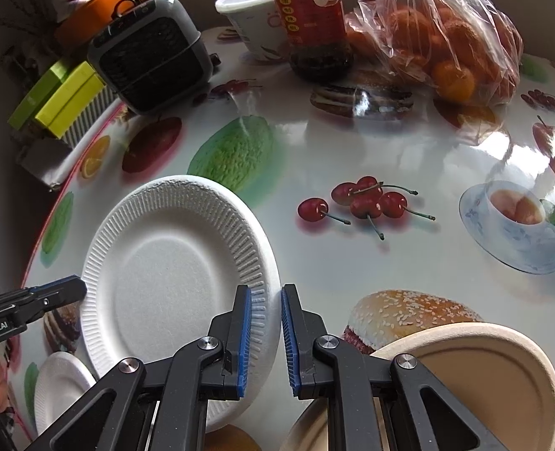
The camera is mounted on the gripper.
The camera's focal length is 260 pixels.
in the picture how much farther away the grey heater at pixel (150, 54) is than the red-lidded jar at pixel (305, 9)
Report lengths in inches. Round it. 2 inches
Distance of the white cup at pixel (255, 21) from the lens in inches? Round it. 8 inches
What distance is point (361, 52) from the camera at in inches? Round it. 8 inches
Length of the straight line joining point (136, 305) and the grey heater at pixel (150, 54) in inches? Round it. 10 inches
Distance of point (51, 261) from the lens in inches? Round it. 9 inches
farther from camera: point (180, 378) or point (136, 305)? point (136, 305)
